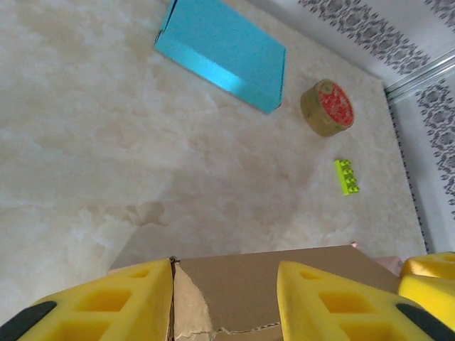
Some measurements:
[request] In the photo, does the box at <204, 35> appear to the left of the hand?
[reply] Yes.
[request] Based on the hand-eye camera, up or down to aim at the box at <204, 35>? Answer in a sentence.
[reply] Head up to aim at the box at <204, 35>.
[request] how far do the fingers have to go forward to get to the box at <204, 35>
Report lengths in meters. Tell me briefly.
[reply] Something like 0.356 m.
